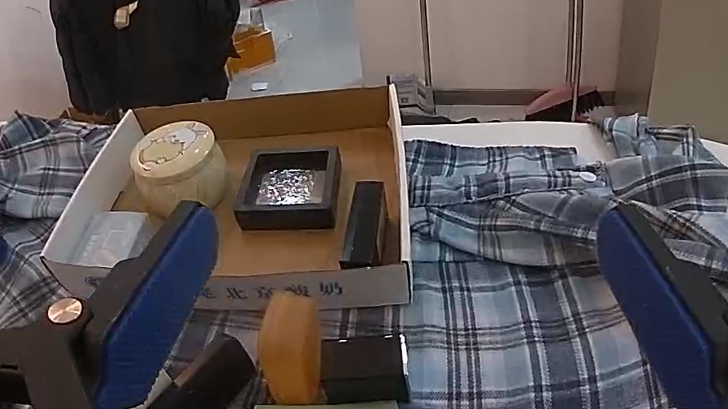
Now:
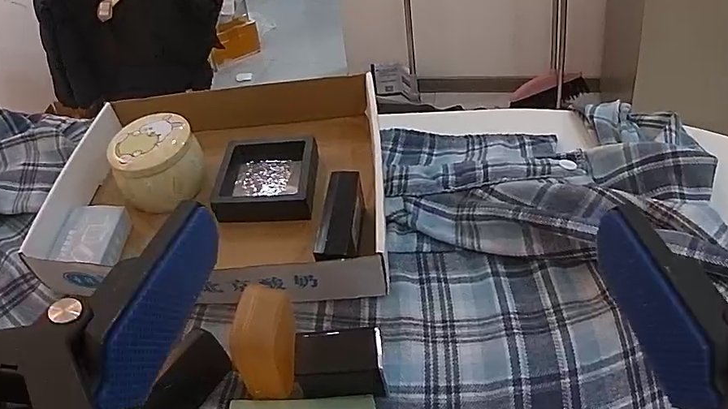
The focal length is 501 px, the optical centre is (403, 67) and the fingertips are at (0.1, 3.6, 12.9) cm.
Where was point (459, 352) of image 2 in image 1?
[481, 359]
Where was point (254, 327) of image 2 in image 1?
[280, 333]
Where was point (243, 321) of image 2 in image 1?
[270, 328]
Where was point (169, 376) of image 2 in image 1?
[193, 382]
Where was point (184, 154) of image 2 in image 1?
[208, 162]
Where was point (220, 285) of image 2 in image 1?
[245, 291]
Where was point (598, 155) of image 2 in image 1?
[617, 167]
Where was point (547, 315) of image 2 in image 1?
[567, 323]
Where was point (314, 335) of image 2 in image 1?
[338, 342]
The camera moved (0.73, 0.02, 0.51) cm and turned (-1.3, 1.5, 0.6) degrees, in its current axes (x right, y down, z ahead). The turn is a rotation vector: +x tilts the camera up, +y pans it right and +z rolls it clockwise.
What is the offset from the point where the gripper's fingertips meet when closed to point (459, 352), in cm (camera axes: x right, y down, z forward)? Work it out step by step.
Match in image 1: (481, 359)
Lens distortion: too large to triangulate
Depth ≈ 22.7 cm
Right of the camera ≈ 2.9 cm
Down from the camera ≈ 14.7 cm
From the fingertips = (right, down, depth) - fingertips = (2.9, 14.7, 22.7) - (0.1, 3.6, 12.9) = (2.8, 11.1, 9.8) cm
Would the fingertips close on that exact spot? no
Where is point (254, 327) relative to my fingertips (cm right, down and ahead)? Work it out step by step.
Match in image 1: (280, 333)
Lens distortion: too large to triangulate
Depth ≈ 18.5 cm
Right of the camera ≈ -6.3 cm
Down from the camera ≈ 11.0 cm
From the fingertips = (right, down, depth) - fingertips = (-6.3, 11.0, 18.5) - (0.1, 3.6, 12.9) = (-6.4, 7.4, 5.6) cm
Would the fingertips close on that exact spot? no
